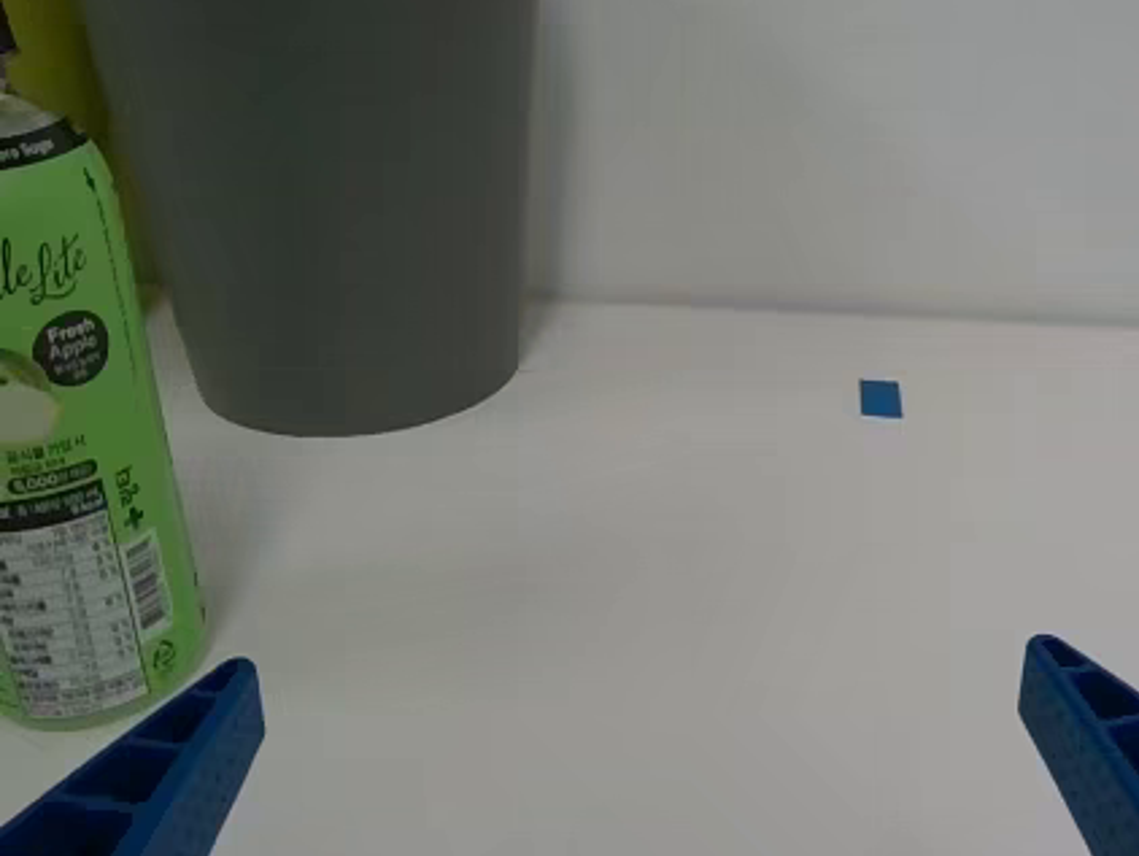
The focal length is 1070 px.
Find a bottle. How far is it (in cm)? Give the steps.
Pixel: (76, 509)
Endpoints: (102, 155), (102, 722)
Span in pixels = 722 - 155 = 567 px
Physical span ≈ 16.0 cm
Distance from the camera = focal length * physical span / span in pixels = 1070 * 16.0 / 567 = 30.2 cm
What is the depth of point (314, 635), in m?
0.346
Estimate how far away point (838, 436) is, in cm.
47.3
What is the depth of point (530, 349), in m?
0.551
